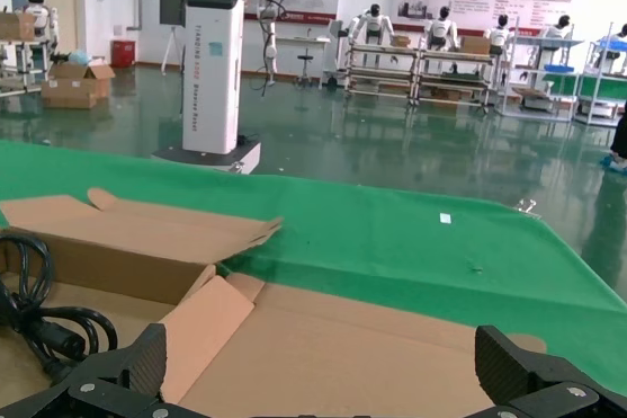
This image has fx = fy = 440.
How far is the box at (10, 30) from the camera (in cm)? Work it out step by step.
Actual size ~ 28.7 cm
Opposite edges: (10, 41), (12, 13)
Size in the image = sqrt((12 - 10)**2 + (41 - 13)**2) = 28 px
Distance from the camera = focal length * actual size / size in the image = 440 * 28.7 / 28 = 451.0 cm
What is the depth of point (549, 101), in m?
5.561
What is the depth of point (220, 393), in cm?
30.8
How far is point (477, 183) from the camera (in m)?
3.279
